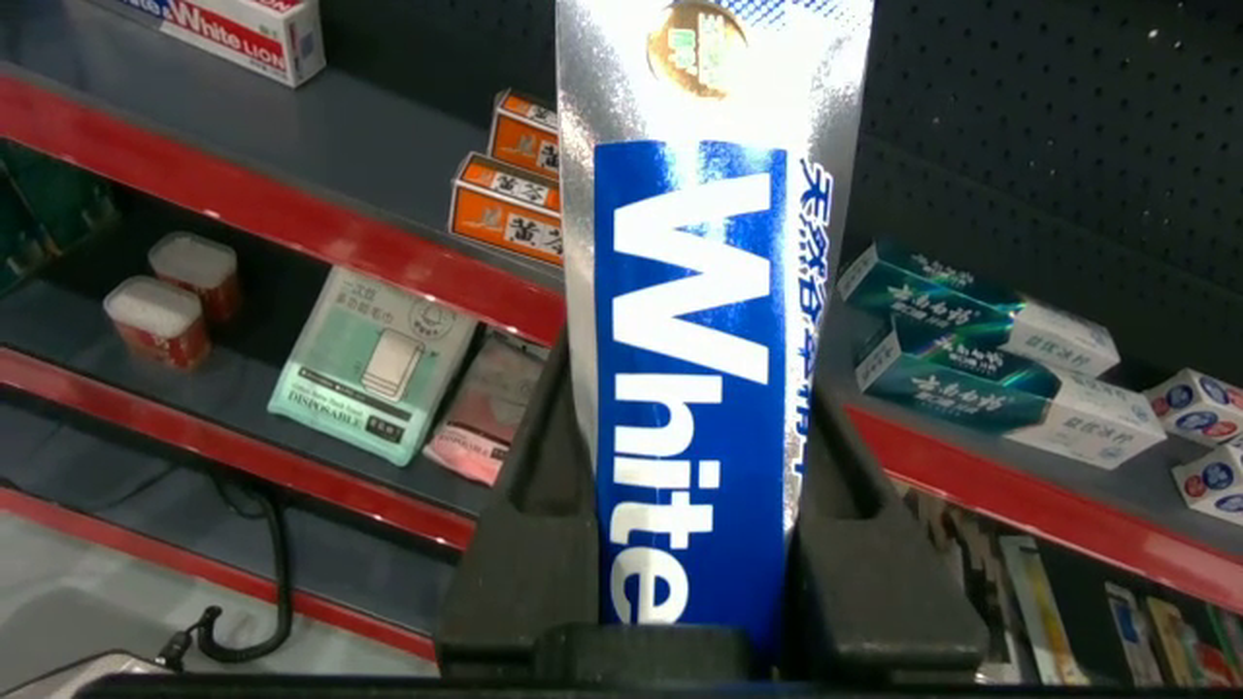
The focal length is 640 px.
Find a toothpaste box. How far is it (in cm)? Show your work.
Pixel: (896, 282)
Edge pixels: (850, 266), (1112, 364)
Size in pixels = sqrt((1112 - 850)^2 + (364 - 266)^2) = 280 px
Real size: about 22.1 cm
Distance = focal length * real size / size in pixels = 640 * 22.1 / 280 = 50.5 cm
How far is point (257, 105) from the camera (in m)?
0.452
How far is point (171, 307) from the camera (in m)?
0.714
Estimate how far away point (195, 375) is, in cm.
75.9
